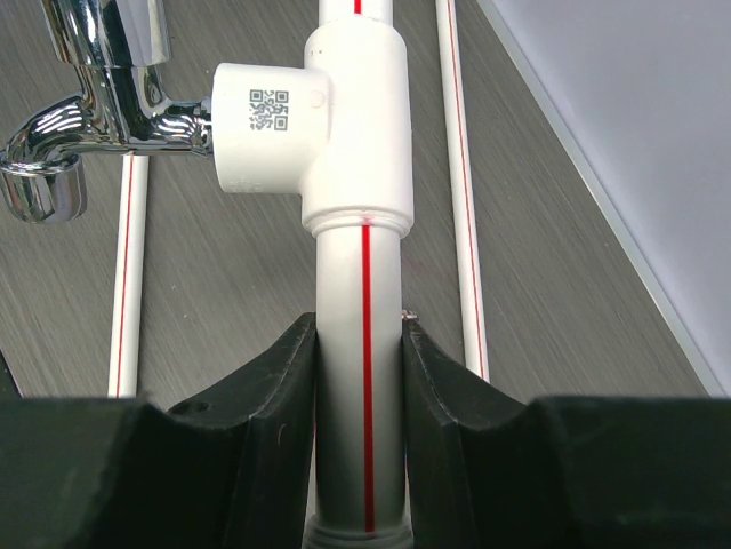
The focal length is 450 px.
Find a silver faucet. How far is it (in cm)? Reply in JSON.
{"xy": [112, 40], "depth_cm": 10.9}
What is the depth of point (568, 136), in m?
0.613
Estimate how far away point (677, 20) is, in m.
0.448
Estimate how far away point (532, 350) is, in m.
0.543
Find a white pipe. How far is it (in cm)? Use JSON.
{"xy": [463, 203], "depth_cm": 53.7}
